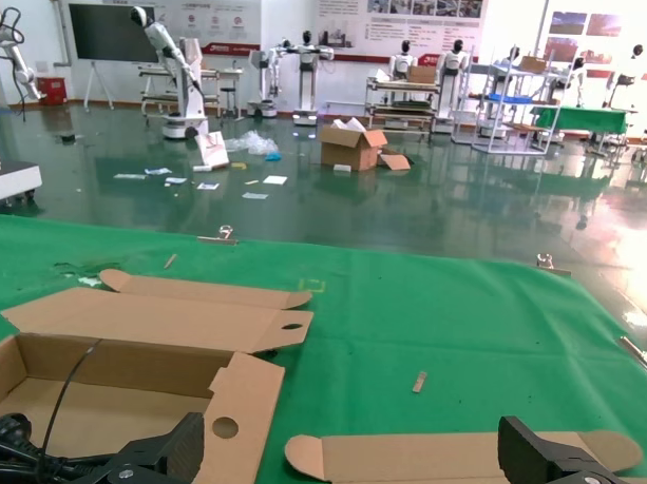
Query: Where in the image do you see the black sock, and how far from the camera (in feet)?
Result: No black sock in view.
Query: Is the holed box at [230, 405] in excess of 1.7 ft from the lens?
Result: No.
